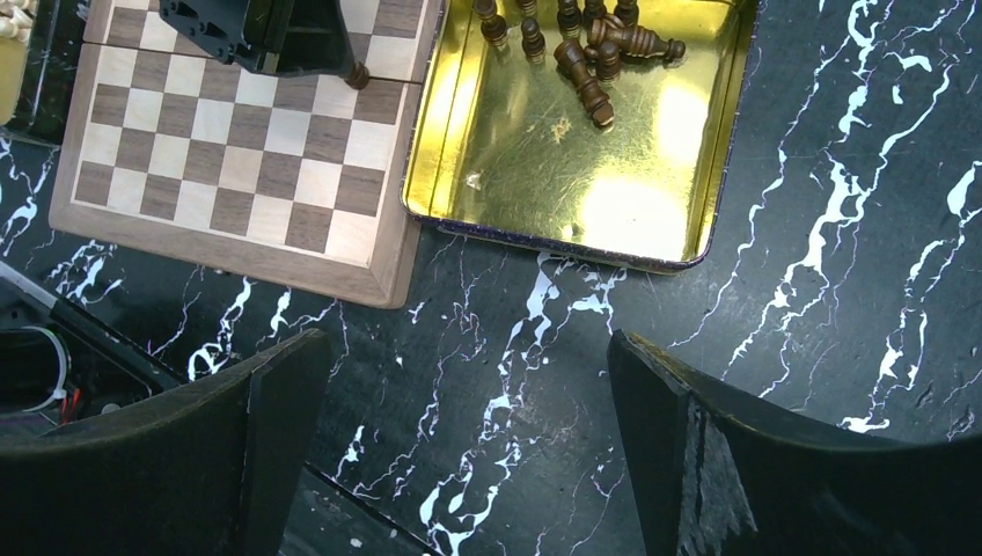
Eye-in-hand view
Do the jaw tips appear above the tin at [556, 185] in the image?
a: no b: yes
a
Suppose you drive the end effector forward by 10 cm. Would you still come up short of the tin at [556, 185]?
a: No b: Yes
b
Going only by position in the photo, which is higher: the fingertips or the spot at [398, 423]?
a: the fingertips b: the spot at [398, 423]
a
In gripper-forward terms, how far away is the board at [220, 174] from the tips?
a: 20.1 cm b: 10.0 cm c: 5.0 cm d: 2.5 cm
a
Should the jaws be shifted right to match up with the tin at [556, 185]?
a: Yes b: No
a
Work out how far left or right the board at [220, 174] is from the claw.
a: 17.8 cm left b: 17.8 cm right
a
